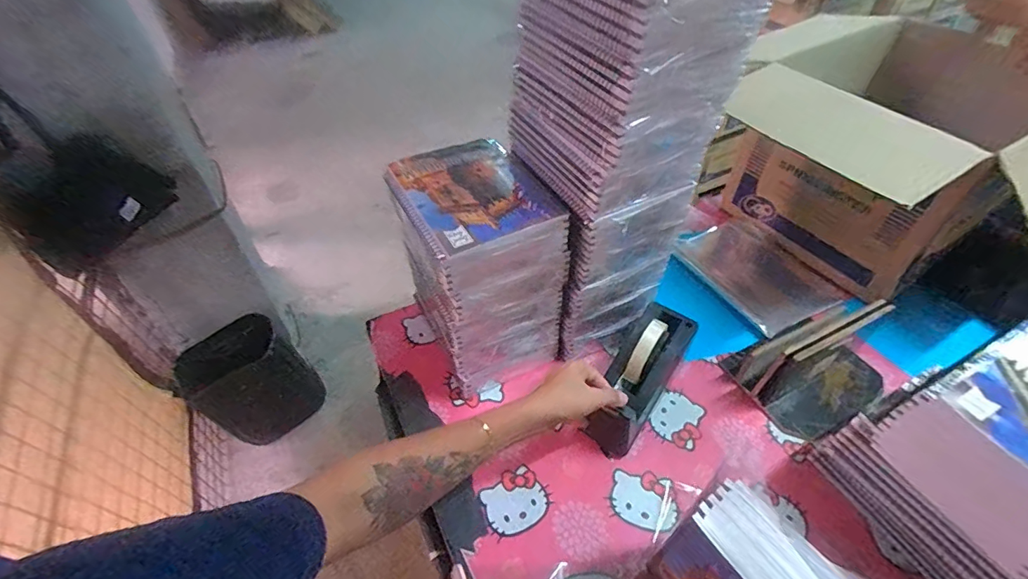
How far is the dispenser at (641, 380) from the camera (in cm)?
65.8
